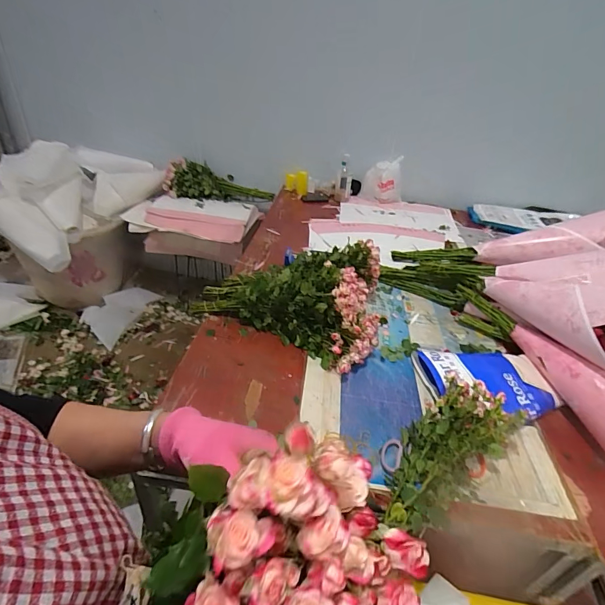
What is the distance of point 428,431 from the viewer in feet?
2.648

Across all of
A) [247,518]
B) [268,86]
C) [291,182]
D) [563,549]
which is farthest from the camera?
[291,182]

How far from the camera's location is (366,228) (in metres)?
1.710

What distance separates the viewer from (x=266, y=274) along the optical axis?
3.898ft

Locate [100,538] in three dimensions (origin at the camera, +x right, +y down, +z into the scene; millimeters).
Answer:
(-138, 162, 257)

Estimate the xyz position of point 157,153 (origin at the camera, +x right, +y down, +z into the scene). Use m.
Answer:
(-0.799, -0.817, 2.070)

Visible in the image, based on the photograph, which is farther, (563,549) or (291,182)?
(291,182)

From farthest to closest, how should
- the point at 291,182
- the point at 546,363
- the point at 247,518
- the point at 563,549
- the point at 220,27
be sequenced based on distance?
the point at 291,182 > the point at 220,27 > the point at 546,363 > the point at 563,549 > the point at 247,518

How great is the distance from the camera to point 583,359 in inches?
35.90

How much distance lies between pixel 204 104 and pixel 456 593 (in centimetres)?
208.1

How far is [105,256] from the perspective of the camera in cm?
214.6

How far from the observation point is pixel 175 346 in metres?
2.024

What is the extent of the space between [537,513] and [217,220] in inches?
65.91

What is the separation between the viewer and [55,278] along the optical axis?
79.38 inches

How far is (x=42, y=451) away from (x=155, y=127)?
6.887 feet

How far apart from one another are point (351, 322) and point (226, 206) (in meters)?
1.352

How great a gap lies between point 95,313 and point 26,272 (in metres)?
0.475

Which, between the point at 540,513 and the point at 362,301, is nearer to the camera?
the point at 540,513

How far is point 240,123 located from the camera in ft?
6.328

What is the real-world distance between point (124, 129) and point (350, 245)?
62.23 inches

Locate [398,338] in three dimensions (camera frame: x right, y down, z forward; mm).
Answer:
(288, 107, 1129)

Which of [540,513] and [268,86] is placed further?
[268,86]

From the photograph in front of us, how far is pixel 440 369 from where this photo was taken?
95.0 centimetres
